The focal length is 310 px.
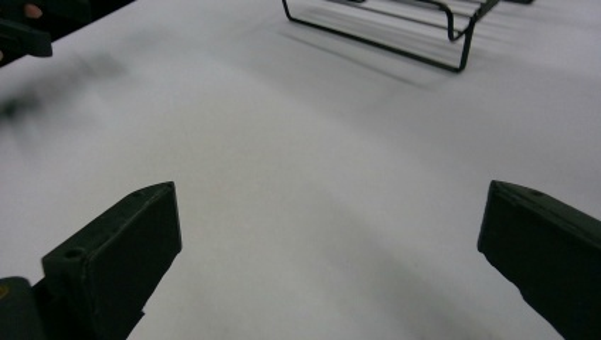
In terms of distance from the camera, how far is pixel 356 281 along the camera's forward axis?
0.15 metres

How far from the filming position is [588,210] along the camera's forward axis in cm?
14.6

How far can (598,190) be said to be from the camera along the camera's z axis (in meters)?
0.15

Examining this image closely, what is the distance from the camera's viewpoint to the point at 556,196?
0.505 feet

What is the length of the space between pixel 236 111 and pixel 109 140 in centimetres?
11.6

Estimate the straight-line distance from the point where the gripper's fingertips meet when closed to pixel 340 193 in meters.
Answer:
0.07

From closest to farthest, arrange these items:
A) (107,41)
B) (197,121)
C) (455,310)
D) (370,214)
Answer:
(455,310), (370,214), (197,121), (107,41)

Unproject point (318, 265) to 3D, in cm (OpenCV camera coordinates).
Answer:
(1.0, 4.9, 15.9)

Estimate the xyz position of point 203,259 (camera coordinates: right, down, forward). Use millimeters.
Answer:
(-55, 51, 175)

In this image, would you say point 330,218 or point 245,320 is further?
point 330,218

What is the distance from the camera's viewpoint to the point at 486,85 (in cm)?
21.1

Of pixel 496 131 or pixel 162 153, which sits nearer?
pixel 496 131

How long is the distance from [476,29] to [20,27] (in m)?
0.38

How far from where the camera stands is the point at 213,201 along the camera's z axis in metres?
0.20

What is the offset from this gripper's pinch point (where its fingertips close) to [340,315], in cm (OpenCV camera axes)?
(1.0, 5.8, 2.9)

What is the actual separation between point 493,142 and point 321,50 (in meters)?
0.17

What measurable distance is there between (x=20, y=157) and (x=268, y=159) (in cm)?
24.6

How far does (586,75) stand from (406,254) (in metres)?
0.17

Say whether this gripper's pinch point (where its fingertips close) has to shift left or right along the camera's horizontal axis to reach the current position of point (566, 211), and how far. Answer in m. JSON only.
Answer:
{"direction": "right", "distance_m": 0.052}

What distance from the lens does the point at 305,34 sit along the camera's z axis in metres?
0.31

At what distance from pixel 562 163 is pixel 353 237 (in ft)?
0.39

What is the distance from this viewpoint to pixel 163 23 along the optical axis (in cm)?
41.0

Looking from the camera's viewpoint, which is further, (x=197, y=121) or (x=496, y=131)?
(x=197, y=121)

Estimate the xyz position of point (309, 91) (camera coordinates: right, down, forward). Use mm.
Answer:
(9, -65, 250)

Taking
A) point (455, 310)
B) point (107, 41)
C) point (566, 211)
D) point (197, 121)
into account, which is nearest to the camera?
point (566, 211)

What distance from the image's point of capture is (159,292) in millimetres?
168

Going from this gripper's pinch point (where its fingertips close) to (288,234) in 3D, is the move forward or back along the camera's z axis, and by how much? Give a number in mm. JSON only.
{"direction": "forward", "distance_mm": 61}
